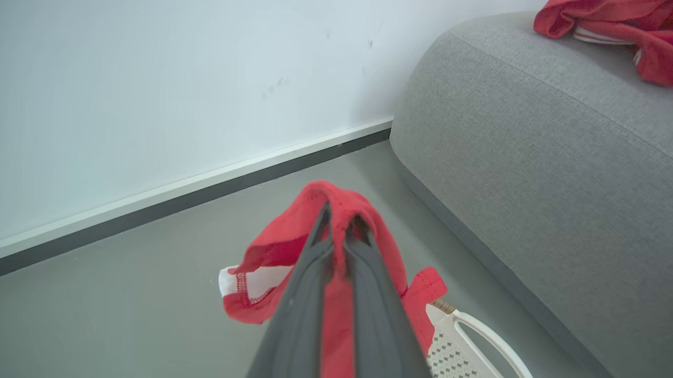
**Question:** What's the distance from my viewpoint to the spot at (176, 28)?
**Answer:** The depth is 11.8 in.

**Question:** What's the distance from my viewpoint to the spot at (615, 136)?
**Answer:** The depth is 9.4 in.

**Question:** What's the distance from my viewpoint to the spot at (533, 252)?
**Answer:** The depth is 12.8 in.

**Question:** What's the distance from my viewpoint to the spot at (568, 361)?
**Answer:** The depth is 15.0 in.

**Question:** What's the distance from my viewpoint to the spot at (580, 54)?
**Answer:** The depth is 11.1 in.

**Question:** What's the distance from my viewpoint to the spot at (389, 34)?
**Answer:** The depth is 18.3 in.

